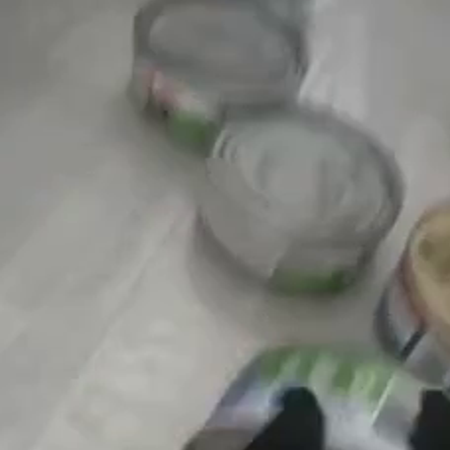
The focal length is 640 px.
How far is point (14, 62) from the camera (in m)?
0.314
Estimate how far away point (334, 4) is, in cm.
43.6
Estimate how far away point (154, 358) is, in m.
0.241
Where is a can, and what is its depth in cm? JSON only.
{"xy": [302, 192], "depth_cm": 27.1}
